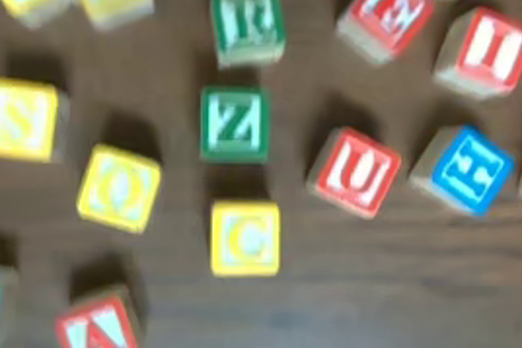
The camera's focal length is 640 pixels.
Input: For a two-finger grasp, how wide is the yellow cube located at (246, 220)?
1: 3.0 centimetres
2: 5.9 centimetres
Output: 1
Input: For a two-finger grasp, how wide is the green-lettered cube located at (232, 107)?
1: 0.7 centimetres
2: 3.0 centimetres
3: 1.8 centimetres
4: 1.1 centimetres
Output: 2
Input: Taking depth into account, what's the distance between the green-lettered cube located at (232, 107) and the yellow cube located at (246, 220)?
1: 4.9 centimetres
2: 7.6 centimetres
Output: 1
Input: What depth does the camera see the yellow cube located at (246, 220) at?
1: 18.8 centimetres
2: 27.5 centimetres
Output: 2
